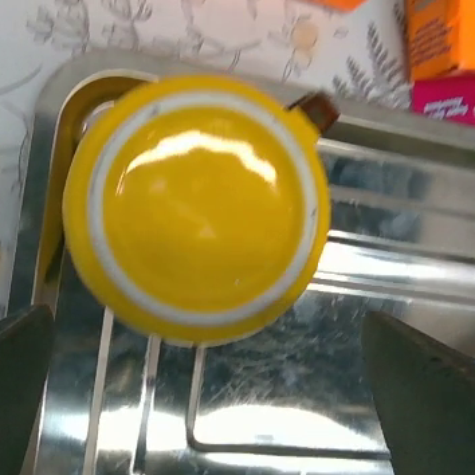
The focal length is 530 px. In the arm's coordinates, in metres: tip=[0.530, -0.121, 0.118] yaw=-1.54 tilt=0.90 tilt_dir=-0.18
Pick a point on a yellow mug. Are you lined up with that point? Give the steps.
Yellow mug: at (196, 226)
Where the gripper would land, going straight down: (200, 317)
Gap right in the picture ≈ -0.001 m
Gap up in the picture ≈ 0.027 m
Picture right, in the arm's axes = (cos(yaw), sin(yaw)) = (cos(-1.54), sin(-1.54)) = (0.031, -1.000)
Picture up, in the arm's axes = (-sin(yaw), cos(yaw)) = (1.000, 0.031)
Move = gap right · picture right + gap up · picture up = -0.001 · (0.031, -1.000) + 0.027 · (1.000, 0.031) = (0.027, 0.002) m
New position = tip + move = (0.530, -0.121) + (0.027, 0.002) = (0.557, -0.119) m
Length of the move = √(0.027² + 0.002²) = 0.027 m
Lined up (within 0.02 m)? 0.027 ≥ 0.02, so no
